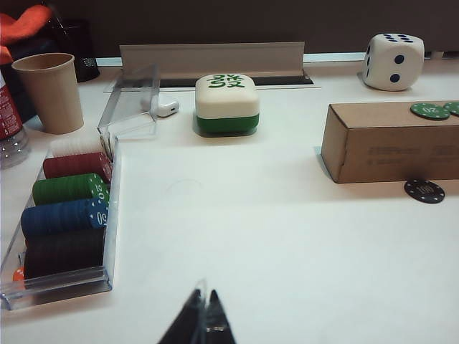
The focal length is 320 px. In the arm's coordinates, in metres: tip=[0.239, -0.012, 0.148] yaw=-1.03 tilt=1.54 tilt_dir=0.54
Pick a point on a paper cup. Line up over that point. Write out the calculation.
Paper cup: pixel (46, 74)
Going straight down, the gripper lands: below the image
Error right in the image: about -0.225 m
Error up in the image: about 0.344 m
Image right, in the arm's axes = (cos(yaw), sin(yaw)) = (cos(-1.03), sin(-1.03)) = (0.515, -0.857)
Image up, in the arm's axes = (-sin(yaw), cos(yaw)) = (0.857, 0.515)
Move = error right * image right + error up * image up = -0.225 * (0.515, -0.857) + 0.344 * (0.857, 0.515) = (0.179, 0.370) m
Goal = tip + move = (0.239, -0.012) + (0.179, 0.370) = (0.418, 0.358) m
Length of the move = sqrt(0.179^2 + 0.370^2) = 0.411 m
Lined up before the move (within 0.02 m)? 0.411 >= 0.02, so no
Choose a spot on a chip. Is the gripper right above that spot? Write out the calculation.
Chip: pixel (426, 191)
Going straight down, the gripper lands: below the image
Error right in the image: about 0.203 m
Error up in the image: about 0.223 m
Image right, in the arm's axes = (cos(yaw), sin(yaw)) = (cos(-1.03), sin(-1.03)) = (0.515, -0.857)
Image up, in the arm's axes = (-sin(yaw), cos(yaw)) = (0.857, 0.515)
Move = error right * image right + error up * image up = 0.203 * (0.515, -0.857) + 0.223 * (0.857, 0.515) = (0.296, -0.059) m
Goal = tip + move = (0.239, -0.012) + (0.296, -0.059) = (0.535, -0.071) m
Length of the move = sqrt(0.296^2 + (-0.059)^2) = 0.302 m
Lined up (within 0.02 m)? 0.302 >= 0.02, so no
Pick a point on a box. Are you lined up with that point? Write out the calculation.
Box: pixel (375, 141)
Going straight down, the gripper lands: below the image
Error right in the image: about 0.147 m
Error up in the image: about 0.238 m
Image right, in the arm's axes = (cos(yaw), sin(yaw)) = (cos(-1.03), sin(-1.03)) = (0.515, -0.857)
Image up, in the arm's axes = (-sin(yaw), cos(yaw)) = (0.857, 0.515)
Move = error right * image right + error up * image up = 0.147 * (0.515, -0.857) + 0.238 * (0.857, 0.515) = (0.280, -0.003) m
Goal = tip + move = (0.239, -0.012) + (0.280, -0.003) = (0.519, -0.015) m
Length of the move = sqrt(0.280^2 + (-0.003)^2) = 0.280 m
Lined up (within 0.02 m)? 0.280 >= 0.02, so no
